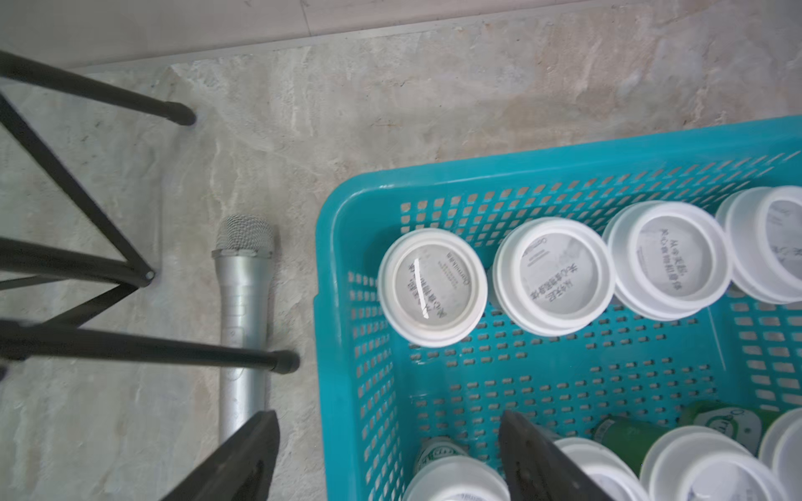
Moving straight along its axis, the tool tip reaches the level of the cup at pixel [455, 481] after 0.028m.
With the gripper as reference, the cup at pixel [455, 481] sits to the right.
I need to move sideways to line up with the grey metal microphone at pixel [242, 304], and the move is 0.116m left.
Along the gripper's pointing direction, the grey metal microphone at pixel [242, 304] lies ahead of the fingertips by 0.120m.
The TCP, moving up or down in the tool frame to center on the cup at pixel [455, 481], needs to go 0.091m down.
